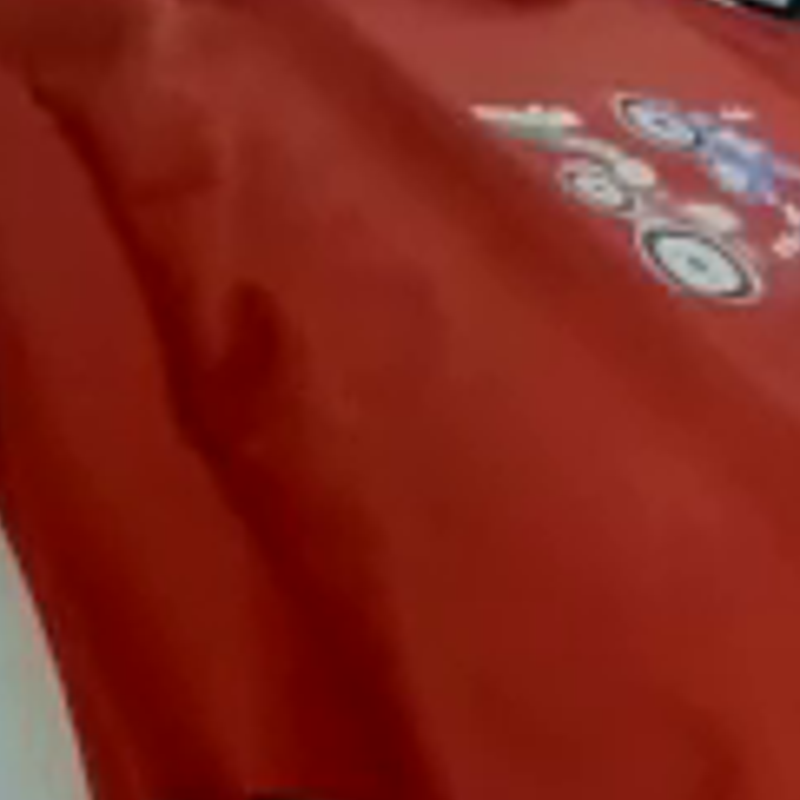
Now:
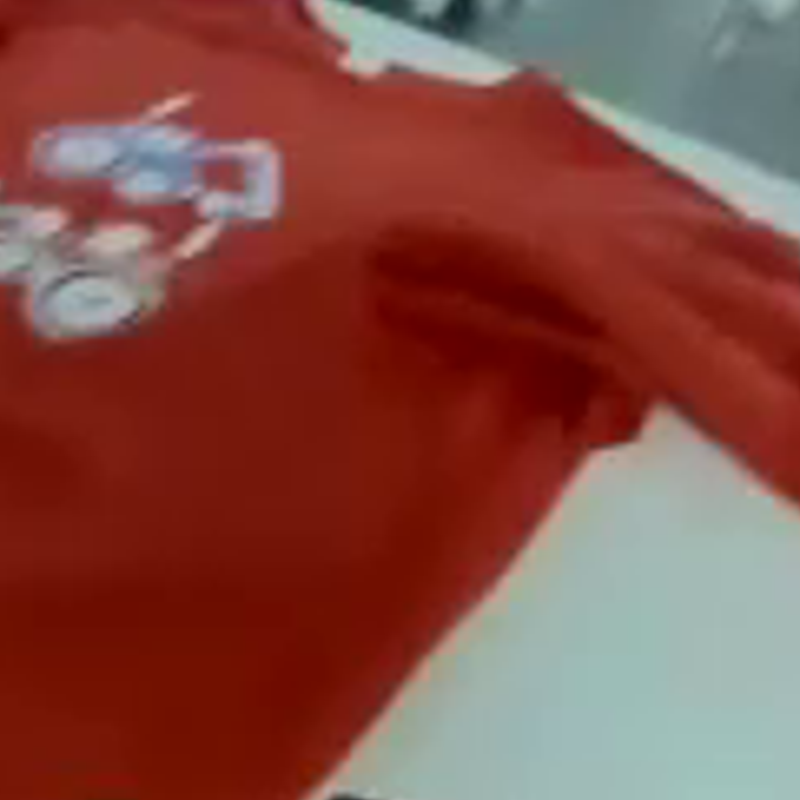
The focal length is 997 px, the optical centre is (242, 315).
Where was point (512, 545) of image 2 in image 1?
out of view
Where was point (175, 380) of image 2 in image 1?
[787, 371]
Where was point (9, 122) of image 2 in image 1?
[584, 70]
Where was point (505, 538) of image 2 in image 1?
out of view
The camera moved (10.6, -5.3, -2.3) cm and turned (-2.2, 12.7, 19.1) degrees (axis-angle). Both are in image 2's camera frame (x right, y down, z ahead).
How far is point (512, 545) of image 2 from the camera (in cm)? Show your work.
Match in image 1: out of view, so can't triangulate
Depth ≈ 24.5 cm
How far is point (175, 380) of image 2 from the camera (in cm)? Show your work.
Match in image 1: (787, 371)
Lens distortion: too large to triangulate
Depth ≈ 29.5 cm
